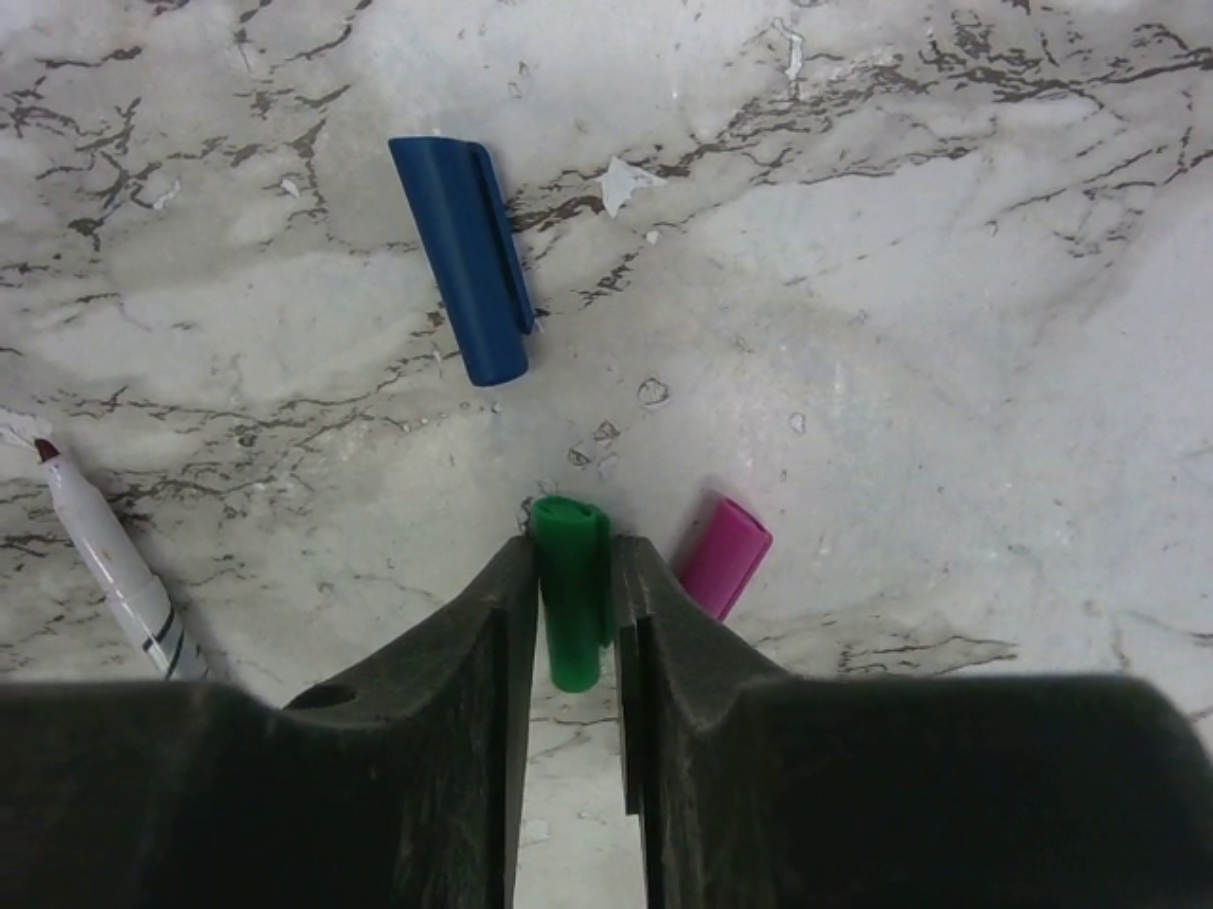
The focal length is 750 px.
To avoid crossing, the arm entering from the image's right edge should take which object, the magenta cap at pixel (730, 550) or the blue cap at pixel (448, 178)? The magenta cap
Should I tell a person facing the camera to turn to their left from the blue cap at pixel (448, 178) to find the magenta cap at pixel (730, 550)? Yes
